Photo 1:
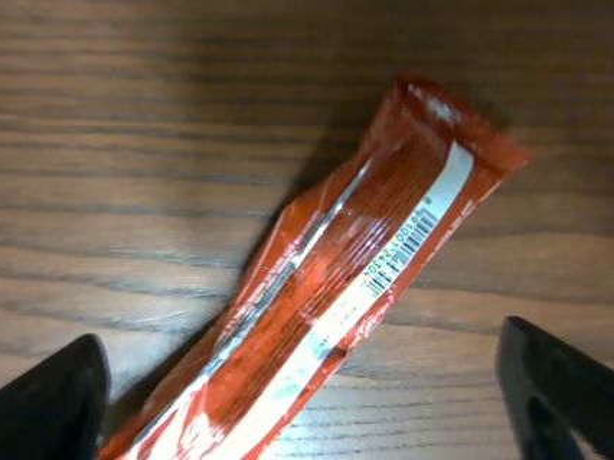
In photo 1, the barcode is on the right.
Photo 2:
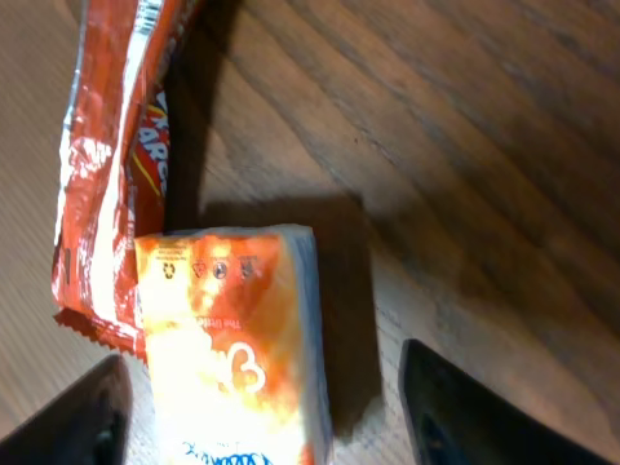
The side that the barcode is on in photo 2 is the left.
